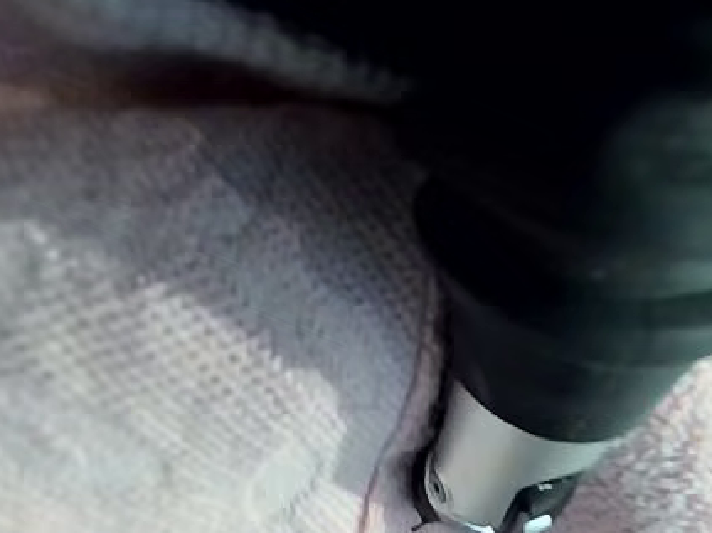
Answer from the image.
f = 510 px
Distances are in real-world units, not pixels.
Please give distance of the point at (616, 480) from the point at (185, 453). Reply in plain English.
The point at (616, 480) and the point at (185, 453) sit about 73 mm from each other.

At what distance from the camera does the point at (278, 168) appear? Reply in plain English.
The point at (278, 168) is at a depth of 84 mm.

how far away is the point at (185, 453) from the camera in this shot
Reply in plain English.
The scene depth at the point at (185, 453) is 90 mm.

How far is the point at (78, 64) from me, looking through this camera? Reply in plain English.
From the viewpoint of this photo, the point at (78, 64) is 82 mm away.

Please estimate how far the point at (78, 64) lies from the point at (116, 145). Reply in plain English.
From the point at (78, 64) to the point at (116, 145) it is 14 mm.

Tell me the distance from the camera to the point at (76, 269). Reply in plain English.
The point at (76, 269) is at a depth of 81 mm.

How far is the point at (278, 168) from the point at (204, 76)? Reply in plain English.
Taking depth into account, the point at (278, 168) and the point at (204, 76) are 19 mm apart.

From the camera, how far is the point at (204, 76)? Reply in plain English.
The distance between the lens and the point at (204, 76) is 84 mm.

